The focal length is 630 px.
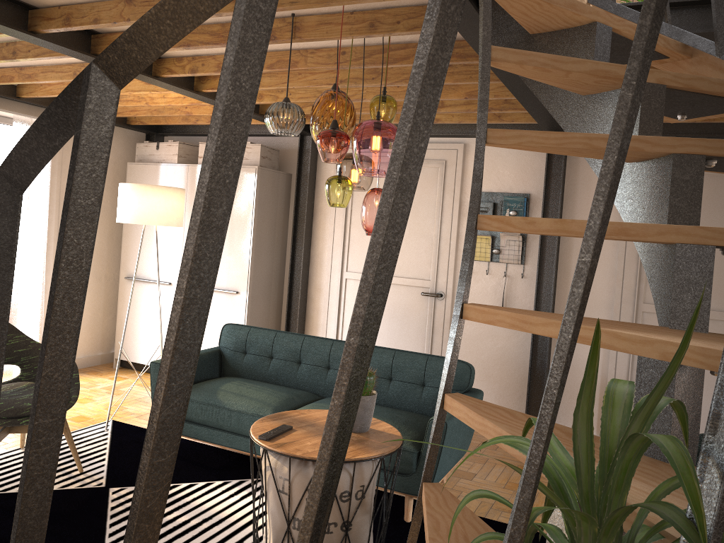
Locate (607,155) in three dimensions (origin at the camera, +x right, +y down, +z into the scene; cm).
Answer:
(23, -8, 60)

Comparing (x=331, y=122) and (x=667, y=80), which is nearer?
(x=667, y=80)

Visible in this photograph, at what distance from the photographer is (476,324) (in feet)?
17.0

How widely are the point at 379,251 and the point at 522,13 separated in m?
1.58

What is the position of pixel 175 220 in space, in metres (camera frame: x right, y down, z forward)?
(-1.32, -0.17, 4.44)

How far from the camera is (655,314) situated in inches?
181

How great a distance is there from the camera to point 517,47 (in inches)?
84.3

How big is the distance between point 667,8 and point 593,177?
2.64m

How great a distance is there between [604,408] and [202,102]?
441 centimetres

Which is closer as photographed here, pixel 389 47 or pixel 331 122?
pixel 331 122

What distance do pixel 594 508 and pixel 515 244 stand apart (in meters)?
4.31

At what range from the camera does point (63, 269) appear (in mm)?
760

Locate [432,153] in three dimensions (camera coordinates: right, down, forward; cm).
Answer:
(60, -77, 532)

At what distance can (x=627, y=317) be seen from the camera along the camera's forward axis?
466cm

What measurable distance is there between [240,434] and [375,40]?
2.35 metres

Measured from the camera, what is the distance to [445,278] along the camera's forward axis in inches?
207

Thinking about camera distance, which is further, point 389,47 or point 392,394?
point 392,394

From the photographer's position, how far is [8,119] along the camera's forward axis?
538 cm

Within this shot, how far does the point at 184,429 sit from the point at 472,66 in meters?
2.75

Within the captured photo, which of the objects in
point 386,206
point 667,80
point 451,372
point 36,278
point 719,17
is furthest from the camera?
point 36,278

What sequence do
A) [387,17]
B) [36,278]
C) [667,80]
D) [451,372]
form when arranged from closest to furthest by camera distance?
[451,372], [667,80], [387,17], [36,278]

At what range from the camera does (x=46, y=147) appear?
2.67 feet

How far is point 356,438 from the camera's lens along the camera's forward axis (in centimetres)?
271
